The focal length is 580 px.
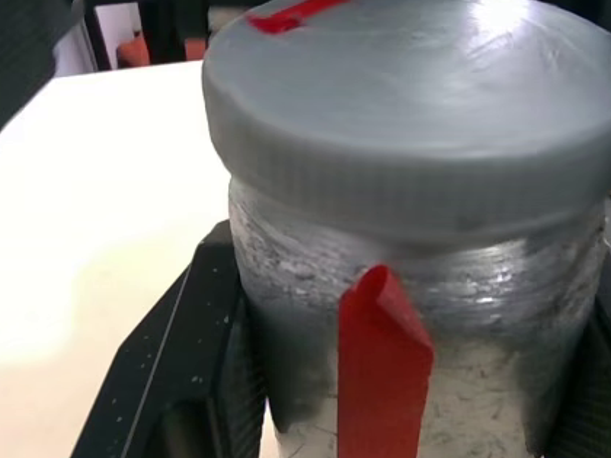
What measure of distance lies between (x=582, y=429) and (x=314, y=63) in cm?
5.4

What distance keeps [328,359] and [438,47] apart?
37 millimetres

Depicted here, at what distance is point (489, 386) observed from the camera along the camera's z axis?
6.2 cm

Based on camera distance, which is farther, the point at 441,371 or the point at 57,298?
the point at 57,298

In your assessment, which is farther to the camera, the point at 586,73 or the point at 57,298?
the point at 57,298

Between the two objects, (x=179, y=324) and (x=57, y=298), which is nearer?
(x=179, y=324)

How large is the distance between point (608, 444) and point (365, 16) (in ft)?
0.186

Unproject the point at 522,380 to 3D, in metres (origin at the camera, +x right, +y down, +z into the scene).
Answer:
(0.024, 0.017, 0.063)

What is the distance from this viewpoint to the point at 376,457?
68mm

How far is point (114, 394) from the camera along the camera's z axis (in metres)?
0.062

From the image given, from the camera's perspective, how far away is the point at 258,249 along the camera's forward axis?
0.063 meters

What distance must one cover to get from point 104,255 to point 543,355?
0.331 m

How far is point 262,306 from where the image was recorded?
0.221 feet

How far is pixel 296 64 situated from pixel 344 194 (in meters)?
0.017

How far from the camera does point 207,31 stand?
12.0 cm

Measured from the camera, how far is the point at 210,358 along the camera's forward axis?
0.063 metres

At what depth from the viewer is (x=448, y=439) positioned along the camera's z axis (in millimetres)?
66

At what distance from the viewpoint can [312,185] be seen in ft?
0.176

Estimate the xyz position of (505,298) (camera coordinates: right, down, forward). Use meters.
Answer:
(0.020, 0.007, 0.057)

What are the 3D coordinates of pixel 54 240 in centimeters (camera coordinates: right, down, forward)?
(-15.8, 0.7, 37.5)

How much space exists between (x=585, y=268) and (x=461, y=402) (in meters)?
0.020
